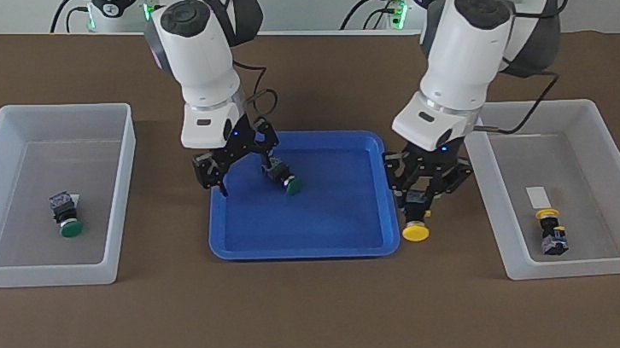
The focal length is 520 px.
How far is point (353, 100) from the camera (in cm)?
113.5
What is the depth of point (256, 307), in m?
0.87
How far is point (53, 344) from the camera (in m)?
0.82
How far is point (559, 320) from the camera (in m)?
0.86
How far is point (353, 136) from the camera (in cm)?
105.0
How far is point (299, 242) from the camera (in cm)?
93.2
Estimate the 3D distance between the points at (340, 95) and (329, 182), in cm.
22.6
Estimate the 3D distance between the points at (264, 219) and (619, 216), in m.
0.65
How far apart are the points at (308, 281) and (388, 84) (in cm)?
49.3
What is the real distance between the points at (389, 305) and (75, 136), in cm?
68.0
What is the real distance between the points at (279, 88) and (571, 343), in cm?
71.3
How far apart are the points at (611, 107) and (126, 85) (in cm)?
105.0
